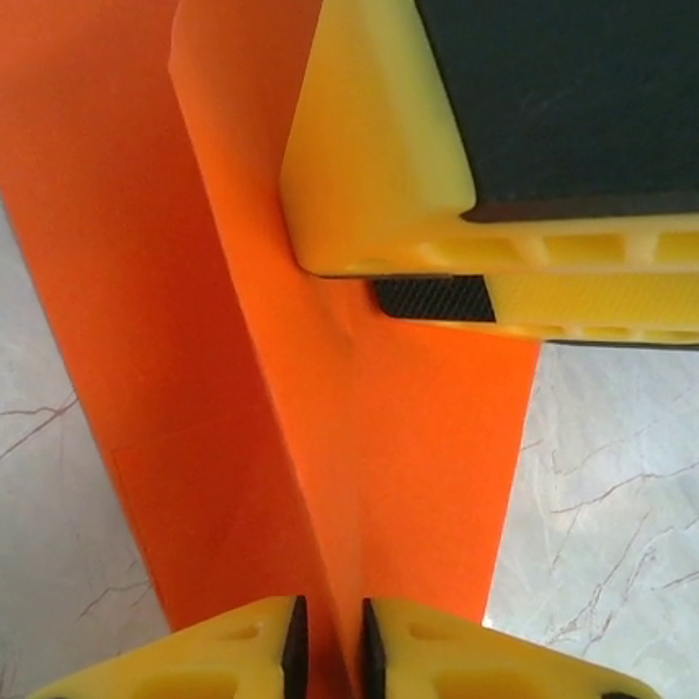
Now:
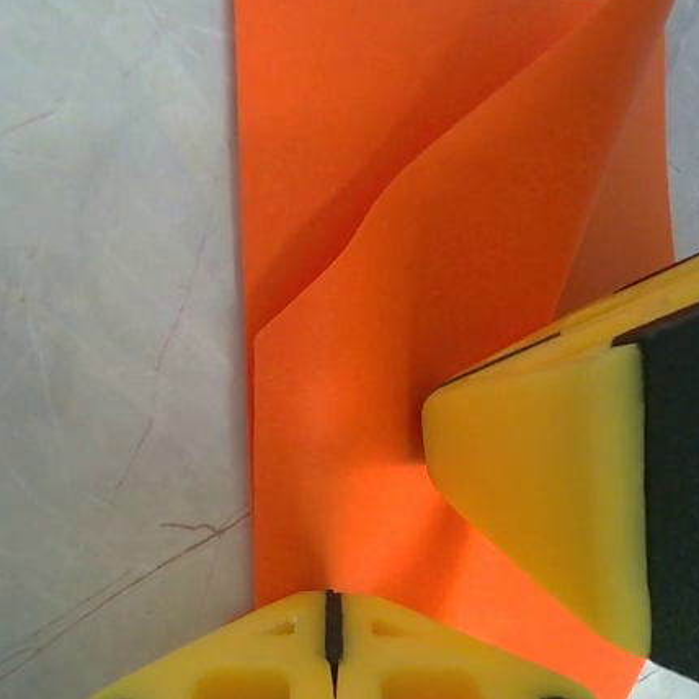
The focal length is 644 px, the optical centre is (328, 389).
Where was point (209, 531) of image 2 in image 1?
[50, 413]
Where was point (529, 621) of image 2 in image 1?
[433, 451]
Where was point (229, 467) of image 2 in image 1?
[53, 356]
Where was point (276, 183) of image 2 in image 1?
[27, 122]
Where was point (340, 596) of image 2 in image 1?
on the gripper
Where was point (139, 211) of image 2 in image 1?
out of view
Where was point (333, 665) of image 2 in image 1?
on the gripper
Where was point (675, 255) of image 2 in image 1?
hidden
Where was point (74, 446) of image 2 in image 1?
out of view
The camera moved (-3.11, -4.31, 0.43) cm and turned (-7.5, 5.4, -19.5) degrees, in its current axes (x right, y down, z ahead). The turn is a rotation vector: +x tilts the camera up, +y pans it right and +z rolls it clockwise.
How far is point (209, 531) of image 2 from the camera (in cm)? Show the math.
Match in image 1: (50, 413)
Lens distortion: small
Corrected for the turn = (50, 413) rotated by (7.5, -5.4, 19.5) degrees = (-5, 218)
Shift in y = 218 - 531 = -313 px
Pixels from centre = 218 - 389 = -171 px
Depth = (focal length * move down - pixels from centre * move ahead) / shift = (644 * (-4.31) - (-171) * 0.43) / (-313) = (-2775.64 - (-73.53)) / (-313) = -2702.11 / (-313) = 8.6 cm
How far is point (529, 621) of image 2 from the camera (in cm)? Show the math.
Match in image 1: (433, 451)
Lens distortion: small
Corrected for the turn = (433, 451) rotated by (7.5, -5.4, 19.5) degrees = (360, 389)
Shift in y = 389 - 621 = -232 px
Pixels from centre = 389 - 389 = 0 px
Depth = (focal length * move down - pixels from centre * move ahead) / shift = (644 * (-4.31) - 0 * 0.43) / (-232) = (-2775.64 - 0) / (-232) = -2775.64 / (-232) = 12.0 cm
